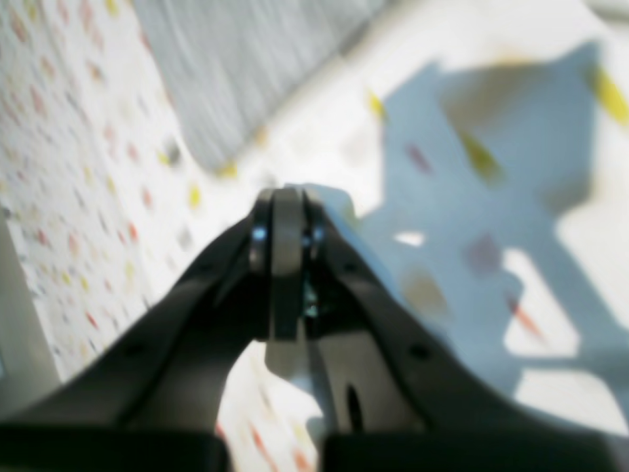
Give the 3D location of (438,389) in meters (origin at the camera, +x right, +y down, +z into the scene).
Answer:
(0.020, 0.025, 0.058)

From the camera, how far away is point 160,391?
0.056m

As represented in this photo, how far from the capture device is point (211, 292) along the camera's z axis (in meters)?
0.078

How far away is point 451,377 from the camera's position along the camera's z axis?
61mm

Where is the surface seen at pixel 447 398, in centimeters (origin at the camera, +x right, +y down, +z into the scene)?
(2.1, 2.5, 5.7)

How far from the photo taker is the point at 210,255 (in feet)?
0.293

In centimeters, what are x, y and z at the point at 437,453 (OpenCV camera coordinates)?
(1.4, 2.5, 4.1)

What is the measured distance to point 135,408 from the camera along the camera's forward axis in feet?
0.165

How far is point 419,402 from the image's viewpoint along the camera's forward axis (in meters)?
0.056

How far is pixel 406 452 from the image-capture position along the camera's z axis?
0.135ft

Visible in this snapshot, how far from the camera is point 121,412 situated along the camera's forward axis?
4.9cm

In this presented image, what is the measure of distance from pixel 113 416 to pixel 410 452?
40 mm

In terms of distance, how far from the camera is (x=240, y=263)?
90 mm

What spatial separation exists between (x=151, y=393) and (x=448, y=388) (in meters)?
0.047
